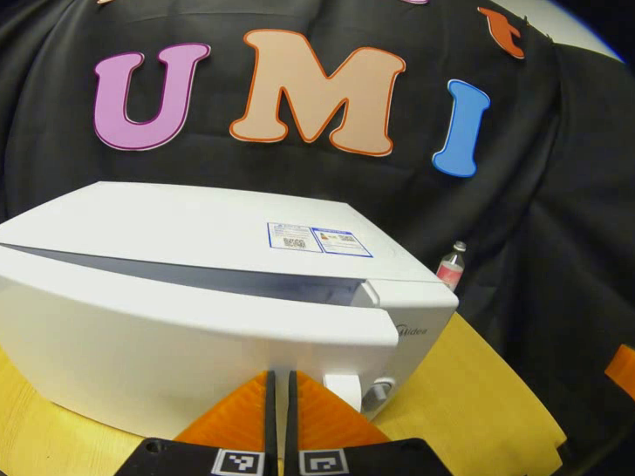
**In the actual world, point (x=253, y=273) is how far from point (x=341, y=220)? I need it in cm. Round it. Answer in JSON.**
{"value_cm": 17}

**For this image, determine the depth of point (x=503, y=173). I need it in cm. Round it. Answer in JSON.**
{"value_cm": 61}

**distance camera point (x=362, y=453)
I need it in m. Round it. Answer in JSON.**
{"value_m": 0.06}

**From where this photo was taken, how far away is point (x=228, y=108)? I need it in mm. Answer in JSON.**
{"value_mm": 473}

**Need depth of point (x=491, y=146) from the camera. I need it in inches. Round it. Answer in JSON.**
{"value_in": 23}

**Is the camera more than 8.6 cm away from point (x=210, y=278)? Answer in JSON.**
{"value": true}

